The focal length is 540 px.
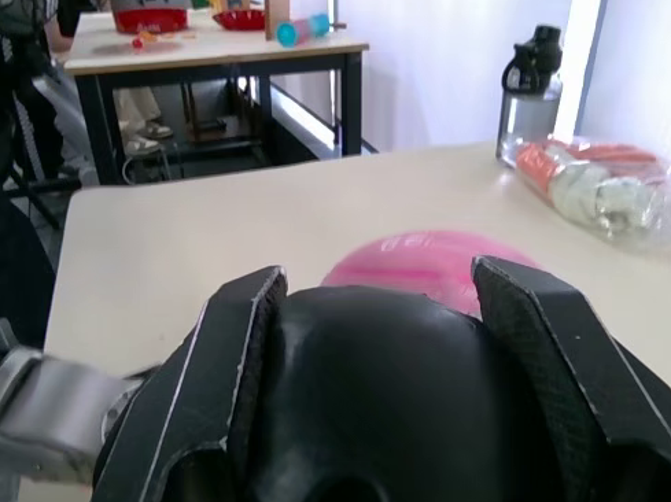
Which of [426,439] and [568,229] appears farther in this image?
[568,229]

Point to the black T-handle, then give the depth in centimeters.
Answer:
(391, 435), 6.3 centimeters

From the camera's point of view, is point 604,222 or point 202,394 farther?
point 604,222

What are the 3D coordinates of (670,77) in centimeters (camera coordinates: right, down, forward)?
(49.5, -25.7, 78.2)

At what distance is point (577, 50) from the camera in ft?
3.02

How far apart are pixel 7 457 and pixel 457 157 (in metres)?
0.75

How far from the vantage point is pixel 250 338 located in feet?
0.23

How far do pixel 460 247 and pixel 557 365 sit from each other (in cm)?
23.5

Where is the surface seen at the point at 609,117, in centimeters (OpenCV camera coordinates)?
(45.8, -22.3, 88.7)

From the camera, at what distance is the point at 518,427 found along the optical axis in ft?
0.22

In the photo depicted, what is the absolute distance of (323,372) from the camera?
2.71 inches

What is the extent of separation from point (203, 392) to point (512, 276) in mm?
48

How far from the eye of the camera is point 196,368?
0.07 m

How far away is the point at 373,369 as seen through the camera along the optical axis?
2.70 inches

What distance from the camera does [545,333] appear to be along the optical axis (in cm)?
6.8

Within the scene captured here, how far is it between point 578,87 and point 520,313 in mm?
990

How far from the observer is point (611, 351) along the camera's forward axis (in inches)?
2.53

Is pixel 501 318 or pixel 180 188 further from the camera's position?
pixel 180 188
